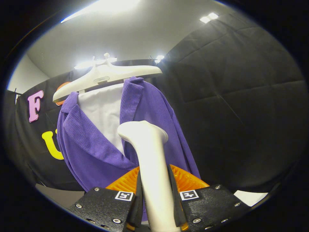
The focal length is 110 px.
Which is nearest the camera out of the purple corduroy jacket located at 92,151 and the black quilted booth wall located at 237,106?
the purple corduroy jacket

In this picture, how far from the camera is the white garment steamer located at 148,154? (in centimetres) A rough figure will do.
12 cm

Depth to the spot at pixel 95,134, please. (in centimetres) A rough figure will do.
21 cm

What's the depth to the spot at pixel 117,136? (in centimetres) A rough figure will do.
24 cm

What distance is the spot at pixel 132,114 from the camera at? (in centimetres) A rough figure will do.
23 cm

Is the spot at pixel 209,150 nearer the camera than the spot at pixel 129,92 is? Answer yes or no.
no

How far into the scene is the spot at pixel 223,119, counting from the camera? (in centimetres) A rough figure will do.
52 cm

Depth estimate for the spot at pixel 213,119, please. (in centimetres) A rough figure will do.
58 cm

